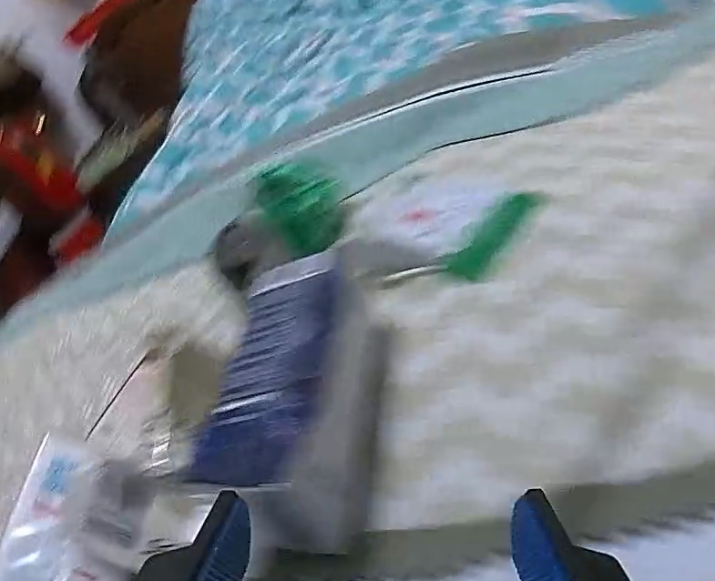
Question: Compute the depth of the surface at (566, 476) in camera coordinates. Use mm.
Answer: 152

Question: Compute the depth of the blue carton at (287, 369) in camera coordinates. Use mm.
Answer: 188

Question: Compute the depth of the surface at (405, 33) in camera coordinates. Use mm.
Answer: 741

Question: Compute the depth of the surface at (453, 503) in camera coordinates. Use mm.
Answer: 165

Question: Compute the depth of the surface at (295, 390) in camera coordinates. Use mm.
Answer: 182

Question: Compute the depth of the surface at (478, 213) in camera coordinates. Use mm.
Answer: 287

Question: distance from camera to the surface at (615, 162) in mm?
Answer: 261

Question: For this image, determine the depth of the surface at (534, 554). Use mm.
Answer: 96

